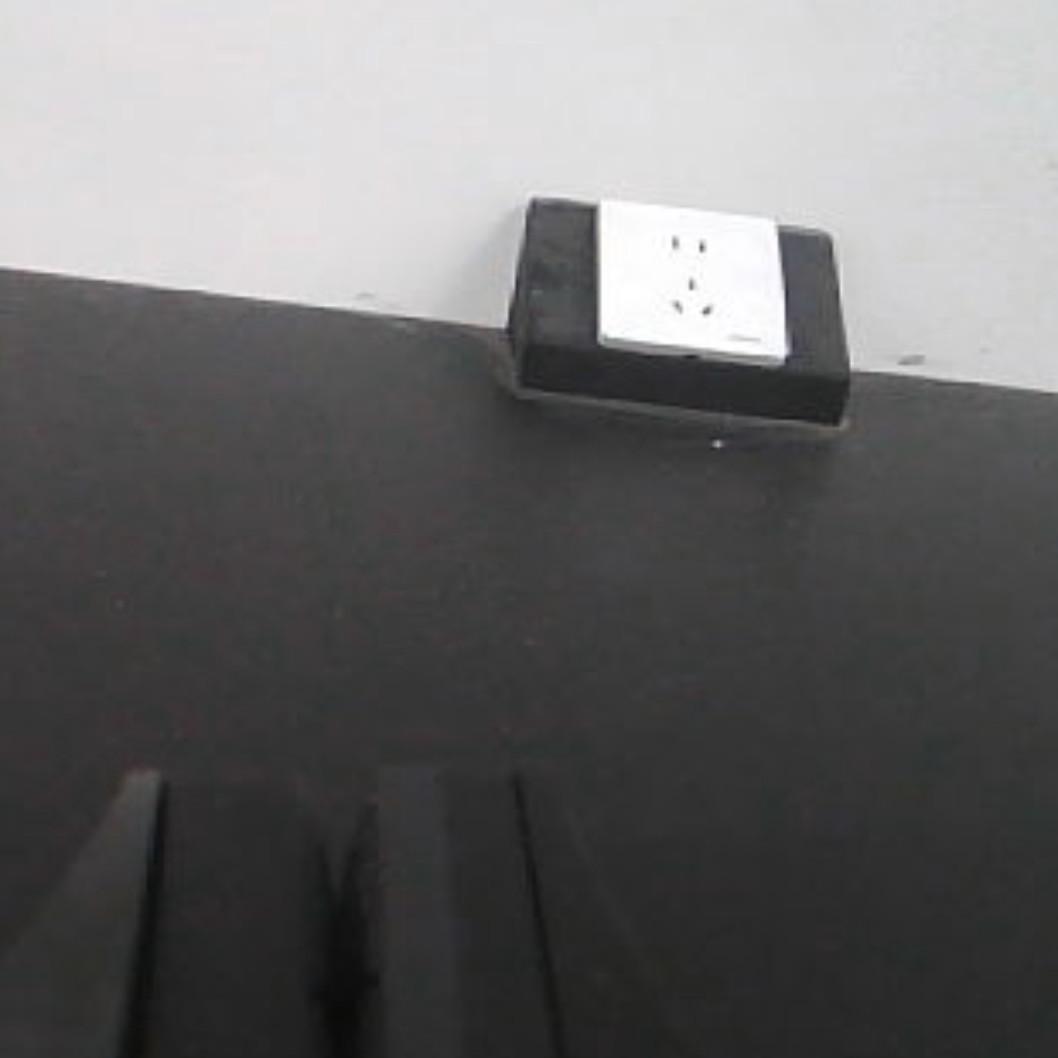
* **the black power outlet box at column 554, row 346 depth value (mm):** 754
